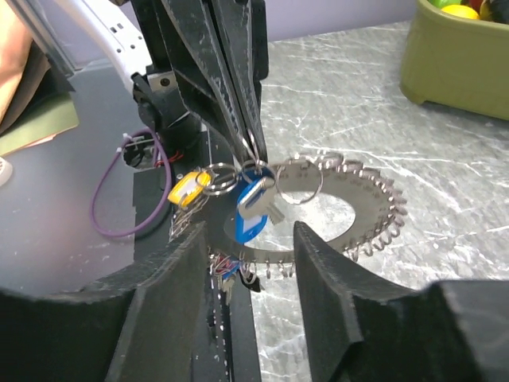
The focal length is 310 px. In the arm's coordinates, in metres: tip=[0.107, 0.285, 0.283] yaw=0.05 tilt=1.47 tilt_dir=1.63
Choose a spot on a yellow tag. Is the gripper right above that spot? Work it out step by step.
Yellow tag: at (188, 189)
Going straight down, the gripper lands at: (258, 264)
Error right in the picture: about -0.034 m
Error up in the picture: about 0.025 m
Picture right, in the arm's axes = (cos(yaw), sin(yaw)) = (cos(0.05), sin(0.05)) = (0.999, 0.050)
Picture up, in the arm's axes = (-sin(yaw), cos(yaw)) = (-0.050, 0.999)
Move = error right * picture right + error up * picture up = -0.034 * (0.999, 0.050) + 0.025 * (-0.050, 0.999) = (-0.035, 0.023) m
Target = tip + move = (0.107, 0.285) + (-0.035, 0.023) = (0.072, 0.308) m
Length of the move = sqrt((-0.035)^2 + 0.023^2) = 0.042 m
Lined up (within 0.02 m)? 0.042 >= 0.02, so no
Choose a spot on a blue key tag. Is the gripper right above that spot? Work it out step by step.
Blue key tag: at (248, 228)
Going straight down, the gripper lands at: (258, 264)
Error right in the picture: about -0.003 m
Error up in the picture: about 0.011 m
Picture right, in the arm's axes = (cos(yaw), sin(yaw)) = (cos(0.05), sin(0.05)) = (0.999, 0.050)
Picture up, in the arm's axes = (-sin(yaw), cos(yaw)) = (-0.050, 0.999)
Move = error right * picture right + error up * picture up = -0.003 * (0.999, 0.050) + 0.011 * (-0.050, 0.999) = (-0.004, 0.011) m
Target = tip + move = (0.107, 0.285) + (-0.004, 0.011) = (0.103, 0.296) m
Length of the move = sqrt((-0.004)^2 + 0.011^2) = 0.012 m
Lined up (within 0.02 m)? 0.012 < 0.02, so yes
